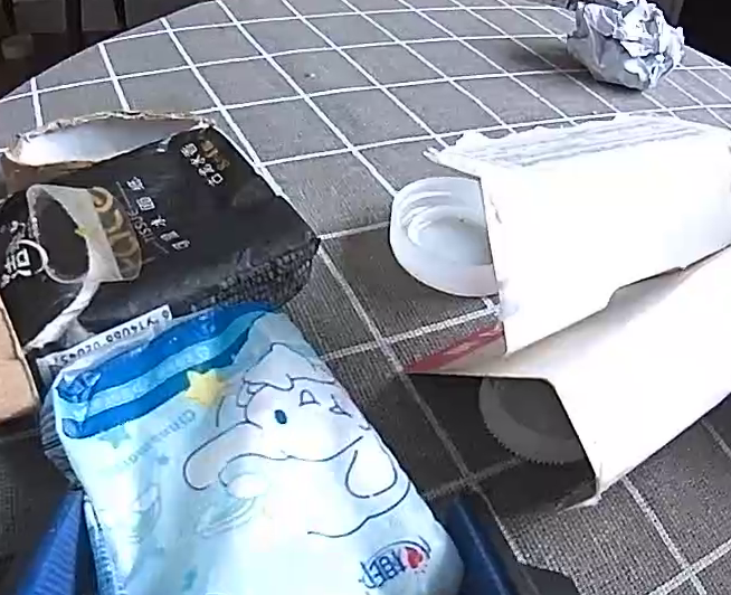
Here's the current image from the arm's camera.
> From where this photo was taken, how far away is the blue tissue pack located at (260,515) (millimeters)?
103 millimeters
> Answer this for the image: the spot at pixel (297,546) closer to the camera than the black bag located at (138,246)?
yes
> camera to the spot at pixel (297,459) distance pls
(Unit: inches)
4.4 inches
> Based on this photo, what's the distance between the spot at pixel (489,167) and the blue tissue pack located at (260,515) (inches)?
2.7 inches
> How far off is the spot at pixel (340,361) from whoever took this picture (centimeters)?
15.6 centimeters
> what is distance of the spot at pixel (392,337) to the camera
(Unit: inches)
6.4 inches
